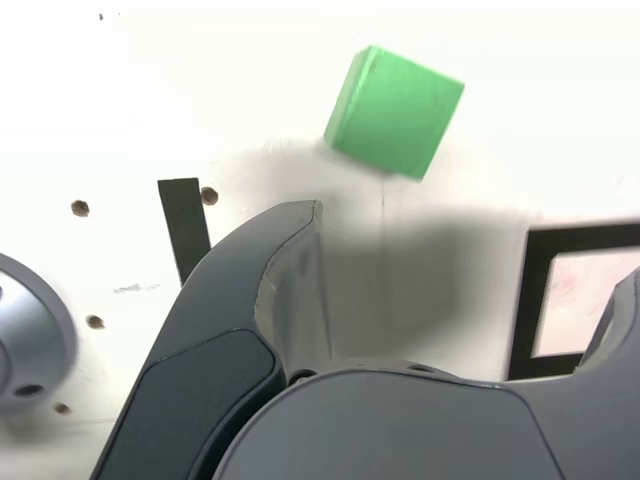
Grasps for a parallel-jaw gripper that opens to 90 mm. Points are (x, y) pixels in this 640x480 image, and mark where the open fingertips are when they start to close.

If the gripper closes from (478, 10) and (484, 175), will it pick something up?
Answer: No

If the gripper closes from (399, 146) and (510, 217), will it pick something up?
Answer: No

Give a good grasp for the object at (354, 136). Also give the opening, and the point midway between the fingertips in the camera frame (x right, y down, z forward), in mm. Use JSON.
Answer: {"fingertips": [[316, 64], [440, 155]], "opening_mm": 70, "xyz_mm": [29, -57, 174]}

